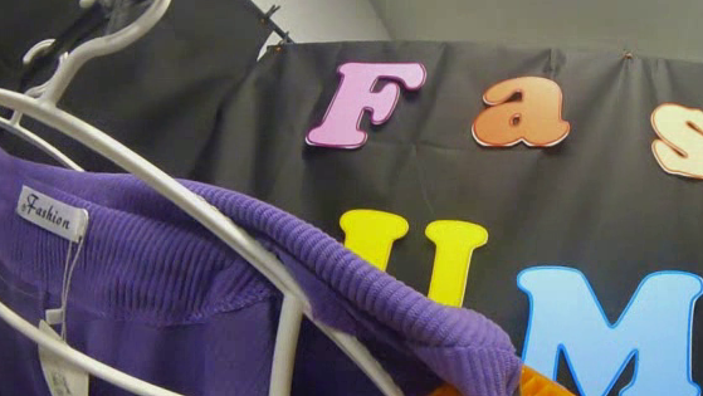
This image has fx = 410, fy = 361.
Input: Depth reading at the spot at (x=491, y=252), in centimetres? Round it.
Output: It's roughly 71 centimeters from the lens.
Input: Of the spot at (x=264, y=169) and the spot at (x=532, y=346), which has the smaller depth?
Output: The spot at (x=532, y=346) is closer.
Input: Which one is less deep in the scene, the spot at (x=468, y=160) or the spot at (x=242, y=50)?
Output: That's the spot at (x=468, y=160).
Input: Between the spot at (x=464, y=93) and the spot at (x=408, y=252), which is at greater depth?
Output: Probably the spot at (x=464, y=93).
